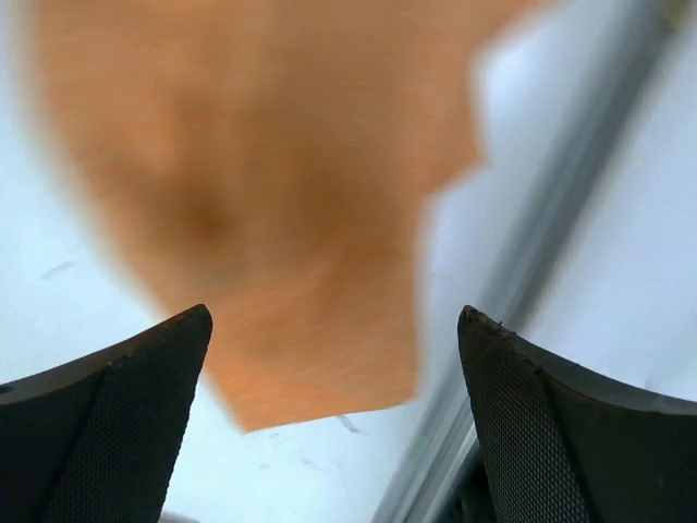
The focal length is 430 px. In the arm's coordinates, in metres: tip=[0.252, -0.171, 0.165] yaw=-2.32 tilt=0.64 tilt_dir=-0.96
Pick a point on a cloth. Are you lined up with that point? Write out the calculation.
Cloth: pixel (259, 146)
Where the gripper would land if it went straight down: (307, 238)
Error right in the image ≈ -0.028 m
Error up in the image ≈ 0.058 m
Image right, in the arm's axes = (cos(yaw), sin(yaw)) = (cos(-2.32), sin(-2.32)) = (-0.681, -0.732)
Image up, in the arm's axes = (-sin(yaw), cos(yaw)) = (0.732, -0.681)
Move = error right × image right + error up × image up = -0.028 × (-0.681, -0.732) + 0.058 × (0.732, -0.681) = (0.062, -0.019) m
Target = tip + move = (0.252, -0.171) + (0.062, -0.019) = (0.314, -0.190) m
Distance to move = √(0.062² + (-0.019)²) = 0.065 m
Lined up (within 0.02 m)? 0.065 ≥ 0.02, so no
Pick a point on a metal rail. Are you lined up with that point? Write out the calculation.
Metal rail: pixel (443, 449)
Where the gripper would land if it went straight down: (307, 238)
Error right in the image ≈ 0.117 m
Error up in the image ≈ -0.198 m
Image right, in the arm's axes = (cos(yaw), sin(yaw)) = (cos(-2.32), sin(-2.32)) = (-0.681, -0.732)
Image up, in the arm's axes = (-sin(yaw), cos(yaw)) = (0.732, -0.681)
Move = error right × image right + error up × image up = 0.117 × (-0.681, -0.732) + (-0.198) × (0.732, -0.681) = (-0.225, 0.049) m
Target = tip + move = (0.252, -0.171) + (-0.225, 0.049) = (0.027, -0.122) m
Distance to move = √((-0.225)² + 0.049²) = 0.230 m
Lined up (within 0.02 m)? 0.230 ≥ 0.02, so no
